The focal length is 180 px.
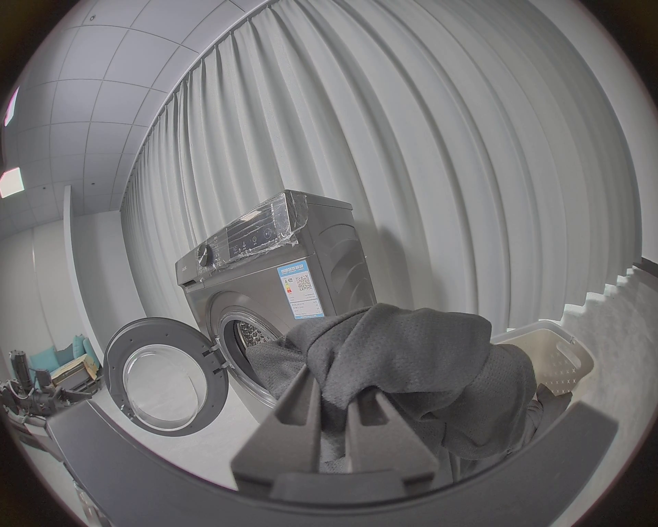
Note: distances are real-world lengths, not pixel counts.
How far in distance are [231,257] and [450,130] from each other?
954 mm

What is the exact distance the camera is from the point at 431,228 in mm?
730

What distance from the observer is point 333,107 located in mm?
739

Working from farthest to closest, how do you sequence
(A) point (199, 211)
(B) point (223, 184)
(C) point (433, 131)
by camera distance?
(A) point (199, 211) > (B) point (223, 184) > (C) point (433, 131)

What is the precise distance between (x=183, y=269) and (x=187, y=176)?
1150mm

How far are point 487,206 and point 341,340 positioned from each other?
0.862 metres

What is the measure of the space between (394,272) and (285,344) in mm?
787

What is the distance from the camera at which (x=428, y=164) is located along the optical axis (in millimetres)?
633

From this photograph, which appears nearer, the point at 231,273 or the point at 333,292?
the point at 333,292

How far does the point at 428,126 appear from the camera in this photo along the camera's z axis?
22.09 inches

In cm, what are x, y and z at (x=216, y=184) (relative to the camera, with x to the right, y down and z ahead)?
(-77.1, -53.6, 102.9)

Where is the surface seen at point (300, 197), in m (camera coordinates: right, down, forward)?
(-0.052, -0.119, 0.312)

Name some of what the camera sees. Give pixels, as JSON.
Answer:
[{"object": "garment", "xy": [412, 363]}, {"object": "basket", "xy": [556, 351]}]

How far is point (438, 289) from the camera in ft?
2.582

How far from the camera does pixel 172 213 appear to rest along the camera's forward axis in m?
1.299

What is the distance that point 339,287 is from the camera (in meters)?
0.391

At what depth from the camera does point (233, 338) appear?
0.555 metres

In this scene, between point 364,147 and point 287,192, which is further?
point 364,147
